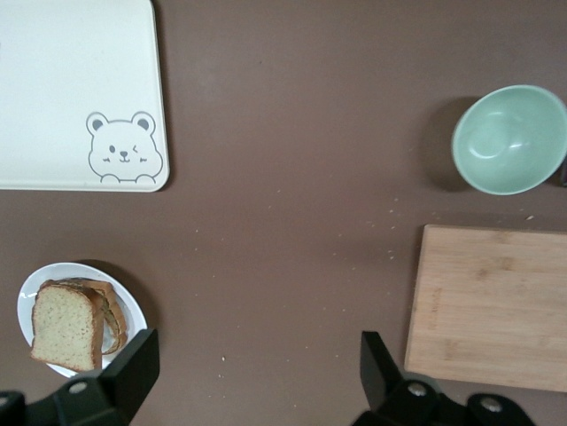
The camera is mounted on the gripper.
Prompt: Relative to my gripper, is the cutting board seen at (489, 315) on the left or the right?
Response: right

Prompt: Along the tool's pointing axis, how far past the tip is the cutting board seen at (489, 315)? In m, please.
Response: 0.299

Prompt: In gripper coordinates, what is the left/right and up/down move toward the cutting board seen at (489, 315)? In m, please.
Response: right by 0.300, down by 0.117

